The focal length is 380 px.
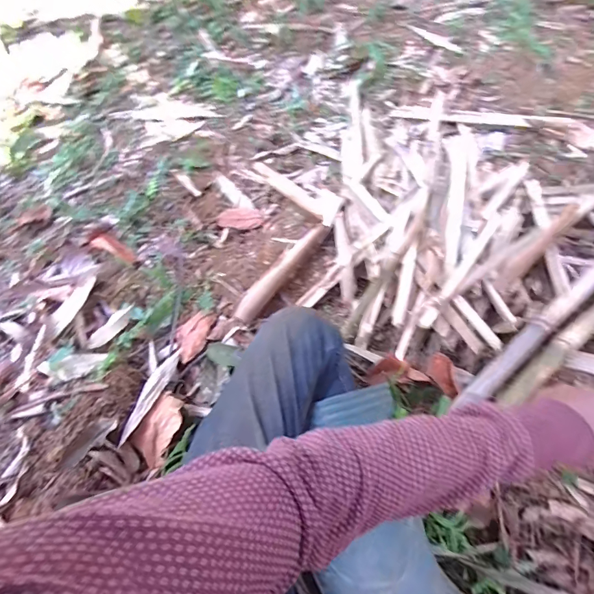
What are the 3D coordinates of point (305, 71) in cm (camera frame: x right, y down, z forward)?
(2.3, -64.7, 108.4)

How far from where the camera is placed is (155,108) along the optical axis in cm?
104.6

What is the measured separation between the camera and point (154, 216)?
837 mm

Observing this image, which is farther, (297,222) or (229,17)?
(229,17)

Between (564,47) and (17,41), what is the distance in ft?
5.281

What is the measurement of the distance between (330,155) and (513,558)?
81.7cm

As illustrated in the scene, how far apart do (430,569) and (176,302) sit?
0.561 m

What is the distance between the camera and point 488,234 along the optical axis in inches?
25.06

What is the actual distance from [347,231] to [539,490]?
1.681 feet

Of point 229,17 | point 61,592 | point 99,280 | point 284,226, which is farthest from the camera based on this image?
point 229,17

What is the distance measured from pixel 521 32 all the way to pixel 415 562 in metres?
1.260

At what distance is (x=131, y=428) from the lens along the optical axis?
0.605 meters

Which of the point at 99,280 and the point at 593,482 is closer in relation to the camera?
the point at 593,482

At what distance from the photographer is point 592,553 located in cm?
49.8

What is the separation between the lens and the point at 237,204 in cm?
86.9

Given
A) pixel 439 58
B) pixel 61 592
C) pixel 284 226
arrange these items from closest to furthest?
pixel 61 592 → pixel 284 226 → pixel 439 58

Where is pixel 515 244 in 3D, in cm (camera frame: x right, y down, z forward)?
(36.9, -8.8, 64.1)

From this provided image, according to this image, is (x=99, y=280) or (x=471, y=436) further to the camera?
(x=99, y=280)

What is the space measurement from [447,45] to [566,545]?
117.8 cm

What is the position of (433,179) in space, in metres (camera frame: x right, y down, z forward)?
(0.237, -0.204, 0.658)

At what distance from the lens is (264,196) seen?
87.5 centimetres

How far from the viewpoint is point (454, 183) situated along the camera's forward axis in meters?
0.656

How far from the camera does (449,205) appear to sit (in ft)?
2.120
